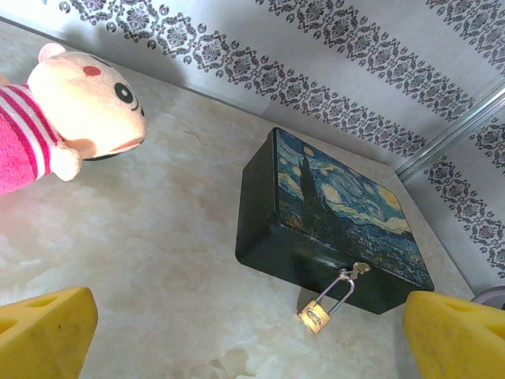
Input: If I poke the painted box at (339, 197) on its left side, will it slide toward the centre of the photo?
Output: No.
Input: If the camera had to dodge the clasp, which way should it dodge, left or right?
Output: Left.
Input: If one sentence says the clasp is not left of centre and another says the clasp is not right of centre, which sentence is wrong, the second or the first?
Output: The second.
